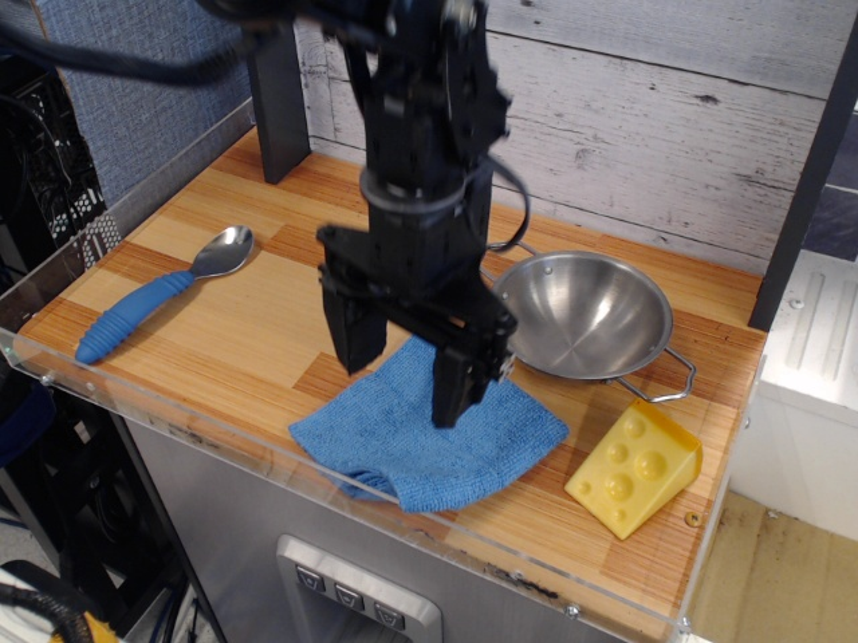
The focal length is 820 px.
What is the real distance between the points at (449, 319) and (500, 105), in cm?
9.1
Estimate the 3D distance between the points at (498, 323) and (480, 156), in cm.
6.3
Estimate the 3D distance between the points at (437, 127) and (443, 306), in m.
0.072
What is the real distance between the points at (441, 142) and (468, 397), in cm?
12.1
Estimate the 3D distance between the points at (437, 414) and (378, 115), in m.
0.132
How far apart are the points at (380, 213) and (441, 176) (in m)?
0.030
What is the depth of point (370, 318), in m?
0.376
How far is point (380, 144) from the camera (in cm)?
29.2
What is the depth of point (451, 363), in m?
0.325
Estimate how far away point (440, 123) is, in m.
0.281
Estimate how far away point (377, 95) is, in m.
0.281
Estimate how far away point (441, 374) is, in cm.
33.3
